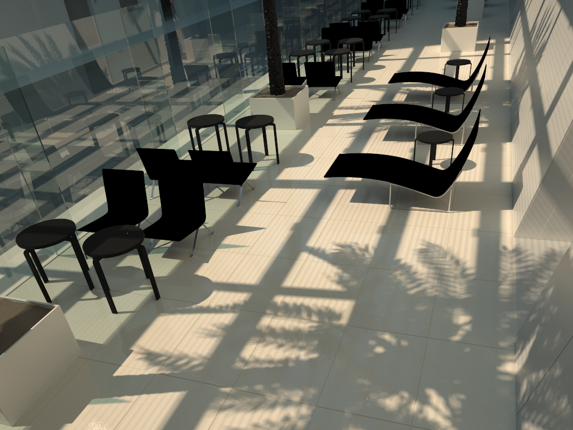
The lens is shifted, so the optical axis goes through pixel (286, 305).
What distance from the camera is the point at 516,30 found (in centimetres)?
1422

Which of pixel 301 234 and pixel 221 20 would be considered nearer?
pixel 301 234

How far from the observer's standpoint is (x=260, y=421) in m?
4.21

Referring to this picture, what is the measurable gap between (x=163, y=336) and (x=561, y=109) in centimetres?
536

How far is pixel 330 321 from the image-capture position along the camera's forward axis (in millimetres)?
5199

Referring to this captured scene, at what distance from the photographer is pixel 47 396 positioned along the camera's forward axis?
4.69 metres

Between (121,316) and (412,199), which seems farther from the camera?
(412,199)

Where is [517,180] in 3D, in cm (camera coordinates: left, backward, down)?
(-335, -707, -182)

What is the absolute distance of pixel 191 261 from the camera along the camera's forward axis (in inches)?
254

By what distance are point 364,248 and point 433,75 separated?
714cm

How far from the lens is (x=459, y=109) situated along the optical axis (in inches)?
412

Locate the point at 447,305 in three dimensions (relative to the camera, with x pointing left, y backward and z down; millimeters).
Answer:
(-1724, -5227, 2)

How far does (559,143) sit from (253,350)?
13.4ft

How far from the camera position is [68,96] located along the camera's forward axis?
6692 millimetres

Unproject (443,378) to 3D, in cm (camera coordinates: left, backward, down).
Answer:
(-142, -442, 65)

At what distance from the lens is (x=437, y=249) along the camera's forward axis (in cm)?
612

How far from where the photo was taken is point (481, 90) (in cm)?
1139

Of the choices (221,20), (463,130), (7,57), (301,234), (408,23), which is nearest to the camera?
(7,57)

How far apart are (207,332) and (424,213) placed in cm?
363

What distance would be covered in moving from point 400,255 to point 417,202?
1.50 meters

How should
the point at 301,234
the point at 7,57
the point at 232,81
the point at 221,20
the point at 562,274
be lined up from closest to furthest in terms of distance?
the point at 562,274, the point at 7,57, the point at 301,234, the point at 221,20, the point at 232,81

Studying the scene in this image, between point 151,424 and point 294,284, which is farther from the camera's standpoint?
point 294,284

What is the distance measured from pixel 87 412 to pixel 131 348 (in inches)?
34.5
